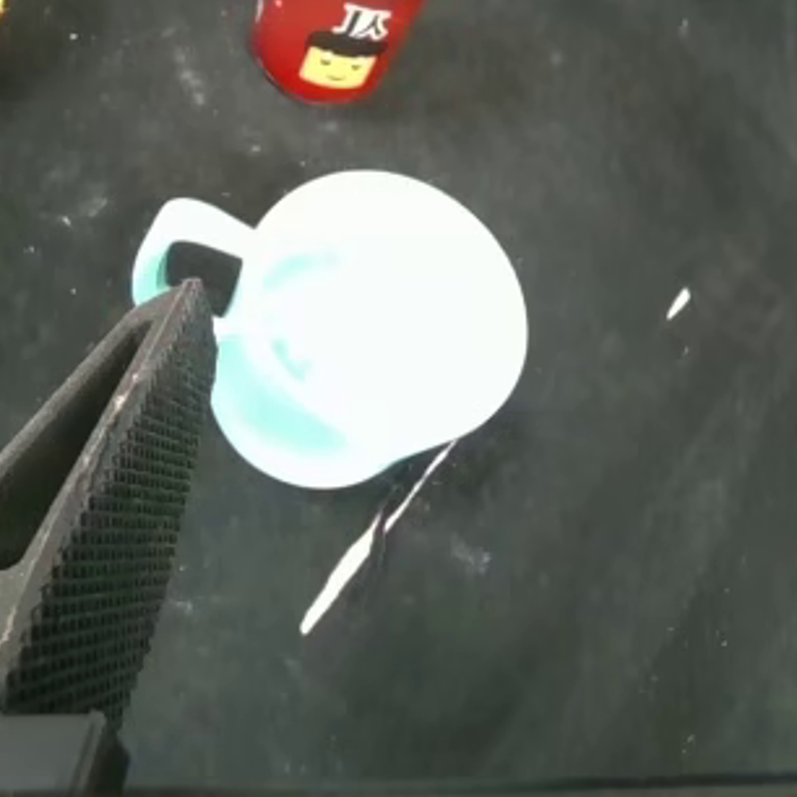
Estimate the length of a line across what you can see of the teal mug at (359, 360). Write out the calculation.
Real span ≈ 7.6 cm
Edges: (283, 195), (404, 458)
Span in pixels = √((404 − 283)² + (458 − 195)²) = 289 px
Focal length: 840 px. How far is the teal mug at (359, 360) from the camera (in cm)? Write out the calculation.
Depth = focal length × real span ÷ span in pixels = 840 × 7.6 ÷ 289 = 22.1 cm
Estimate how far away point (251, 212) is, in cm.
32.1
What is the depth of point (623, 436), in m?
0.358
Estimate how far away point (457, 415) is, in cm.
22.1
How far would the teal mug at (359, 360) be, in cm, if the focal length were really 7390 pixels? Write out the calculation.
Depth = focal length × real span ÷ span in pixels = 7390 × 7.6 ÷ 289 = 194.3 cm
